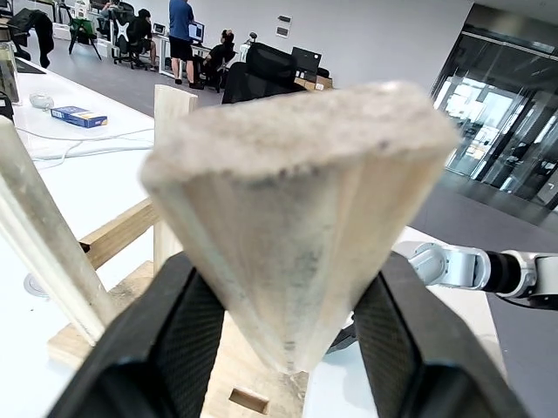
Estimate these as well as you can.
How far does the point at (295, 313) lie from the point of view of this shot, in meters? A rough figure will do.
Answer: 0.07 meters
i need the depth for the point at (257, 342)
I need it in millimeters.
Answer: 98 millimeters
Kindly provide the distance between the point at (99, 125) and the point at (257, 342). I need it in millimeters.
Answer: 880 millimeters
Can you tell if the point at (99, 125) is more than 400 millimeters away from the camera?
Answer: Yes
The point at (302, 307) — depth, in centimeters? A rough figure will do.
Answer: 7 centimeters
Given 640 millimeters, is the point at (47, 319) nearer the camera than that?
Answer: Yes
